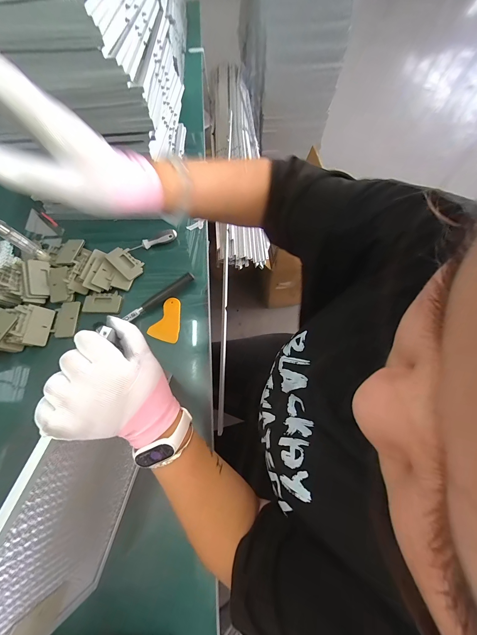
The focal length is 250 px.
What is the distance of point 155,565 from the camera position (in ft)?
1.663

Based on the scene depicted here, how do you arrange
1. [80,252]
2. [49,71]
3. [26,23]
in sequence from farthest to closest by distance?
[80,252]
[49,71]
[26,23]

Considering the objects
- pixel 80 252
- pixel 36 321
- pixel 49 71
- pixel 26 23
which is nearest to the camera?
pixel 26 23

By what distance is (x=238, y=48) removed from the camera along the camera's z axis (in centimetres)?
200.8

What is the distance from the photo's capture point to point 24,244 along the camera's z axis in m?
0.246

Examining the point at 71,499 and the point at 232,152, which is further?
the point at 232,152

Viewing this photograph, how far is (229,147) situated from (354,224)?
89.9 centimetres

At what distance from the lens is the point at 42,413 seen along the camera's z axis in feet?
0.710

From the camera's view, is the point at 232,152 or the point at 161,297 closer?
the point at 161,297

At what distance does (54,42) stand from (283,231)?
412 millimetres

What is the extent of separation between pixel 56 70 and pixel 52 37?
3.9 cm

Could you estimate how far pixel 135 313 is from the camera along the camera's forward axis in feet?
1.838

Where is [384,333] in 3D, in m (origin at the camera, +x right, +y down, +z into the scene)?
(0.158, 0.018, 0.275)

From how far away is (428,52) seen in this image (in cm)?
183.2

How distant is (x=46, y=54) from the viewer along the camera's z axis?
0.363 metres

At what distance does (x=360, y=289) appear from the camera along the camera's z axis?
27.2cm

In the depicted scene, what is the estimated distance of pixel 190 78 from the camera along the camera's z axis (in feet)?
3.497

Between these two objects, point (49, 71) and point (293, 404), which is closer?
point (293, 404)

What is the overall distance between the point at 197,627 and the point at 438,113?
308.7cm

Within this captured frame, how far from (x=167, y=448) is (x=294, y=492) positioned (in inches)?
5.58

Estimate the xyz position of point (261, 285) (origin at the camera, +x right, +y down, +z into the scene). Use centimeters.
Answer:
(14.5, -20.3, 159.9)

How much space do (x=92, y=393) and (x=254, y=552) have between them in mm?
241

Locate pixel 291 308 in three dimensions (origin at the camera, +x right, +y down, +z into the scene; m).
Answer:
(0.281, -0.046, 1.361)
